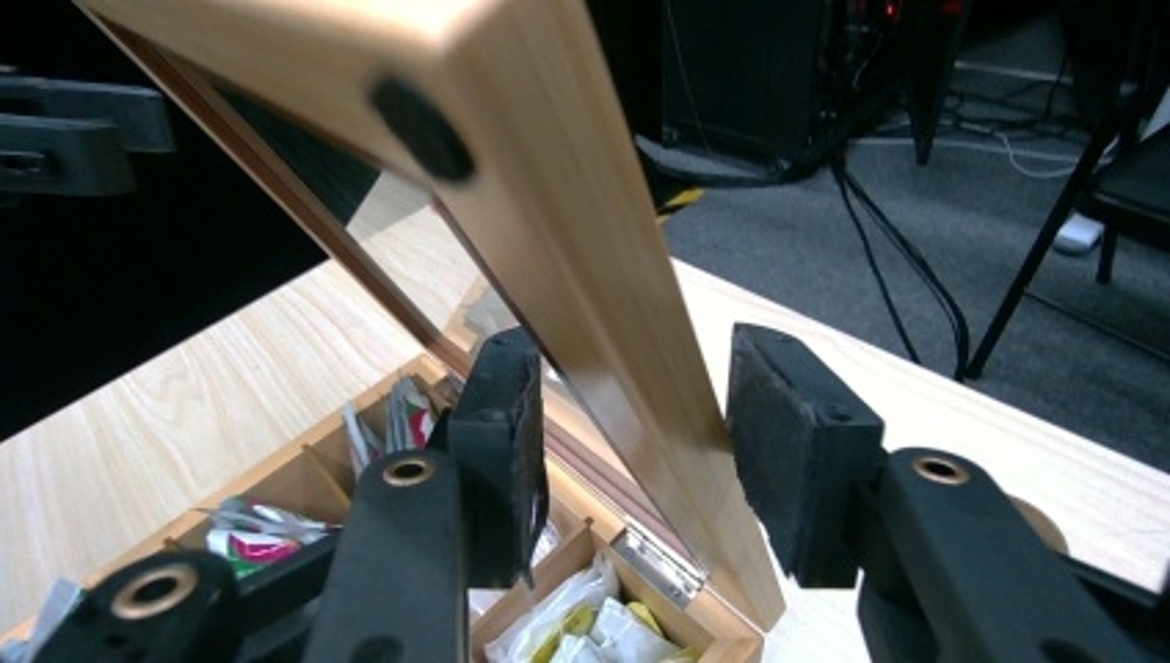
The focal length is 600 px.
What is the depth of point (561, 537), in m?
0.28
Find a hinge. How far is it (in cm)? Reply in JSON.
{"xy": [647, 556], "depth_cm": 24.1}
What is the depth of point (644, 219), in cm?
6.5
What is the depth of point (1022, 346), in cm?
117.8
